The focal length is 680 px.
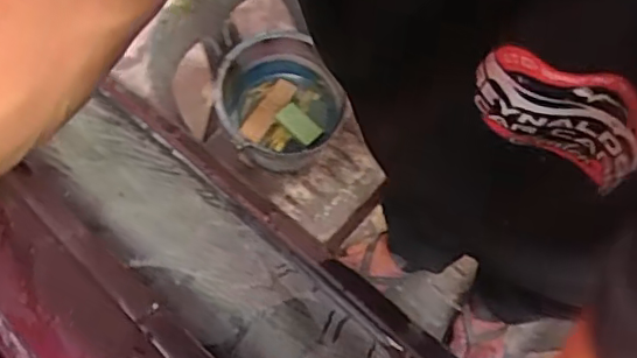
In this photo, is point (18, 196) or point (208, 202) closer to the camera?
point (18, 196)

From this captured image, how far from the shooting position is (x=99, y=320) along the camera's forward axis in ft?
1.277

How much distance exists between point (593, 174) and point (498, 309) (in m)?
0.976

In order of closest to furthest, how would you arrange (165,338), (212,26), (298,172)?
(165,338) < (212,26) < (298,172)

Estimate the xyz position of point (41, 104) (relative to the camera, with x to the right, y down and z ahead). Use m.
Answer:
(-0.151, -0.041, 0.371)

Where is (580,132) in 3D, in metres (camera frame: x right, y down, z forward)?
(0.101, -0.018, 0.263)

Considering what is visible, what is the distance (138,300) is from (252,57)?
1.030 m

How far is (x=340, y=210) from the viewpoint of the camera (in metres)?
1.507

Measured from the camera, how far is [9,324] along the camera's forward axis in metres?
0.380

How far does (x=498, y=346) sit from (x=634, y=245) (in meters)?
1.233

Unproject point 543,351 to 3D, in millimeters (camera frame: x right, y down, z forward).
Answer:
(459, 353, 1393)

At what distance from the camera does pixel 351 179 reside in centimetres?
153.6

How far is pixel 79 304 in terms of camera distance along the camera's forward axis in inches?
15.33

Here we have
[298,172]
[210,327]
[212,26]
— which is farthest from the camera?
[298,172]

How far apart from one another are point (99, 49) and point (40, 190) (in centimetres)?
14.2

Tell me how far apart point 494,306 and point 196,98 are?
1067 millimetres

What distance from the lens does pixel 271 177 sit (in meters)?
1.521

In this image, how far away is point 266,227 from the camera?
2.753 feet

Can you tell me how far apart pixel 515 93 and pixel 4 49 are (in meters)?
0.261

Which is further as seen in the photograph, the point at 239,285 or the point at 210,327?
the point at 239,285

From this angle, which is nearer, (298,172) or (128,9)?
(128,9)

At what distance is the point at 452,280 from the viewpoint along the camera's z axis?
57.39 inches

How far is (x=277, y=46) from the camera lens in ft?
4.649
